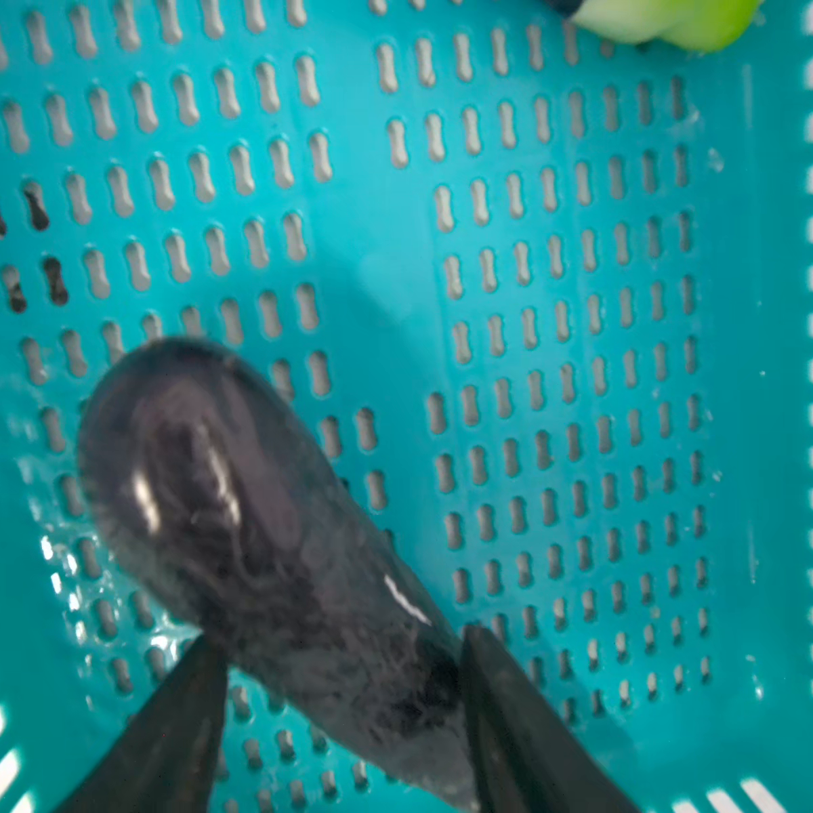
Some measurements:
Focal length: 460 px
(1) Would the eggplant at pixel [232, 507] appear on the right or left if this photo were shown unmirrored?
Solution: Left.
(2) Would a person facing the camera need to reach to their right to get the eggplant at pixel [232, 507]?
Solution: Yes.
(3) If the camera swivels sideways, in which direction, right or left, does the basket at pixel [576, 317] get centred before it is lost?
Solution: Right.
